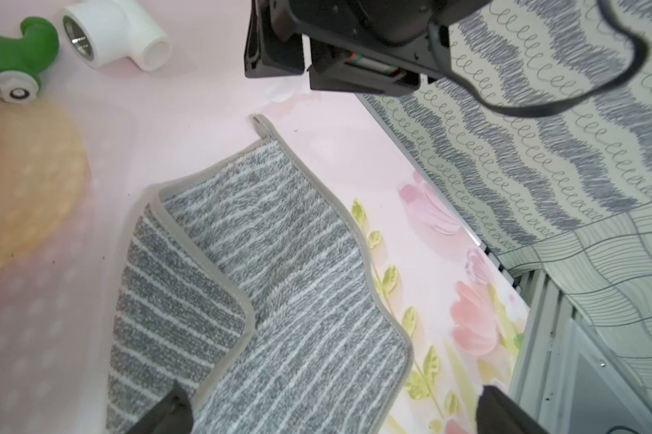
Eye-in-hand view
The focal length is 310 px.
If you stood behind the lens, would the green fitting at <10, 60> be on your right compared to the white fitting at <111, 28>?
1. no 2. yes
1
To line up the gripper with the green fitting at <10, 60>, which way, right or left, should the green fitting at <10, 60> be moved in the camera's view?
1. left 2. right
2
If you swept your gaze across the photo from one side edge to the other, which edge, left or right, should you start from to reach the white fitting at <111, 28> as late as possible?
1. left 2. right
2
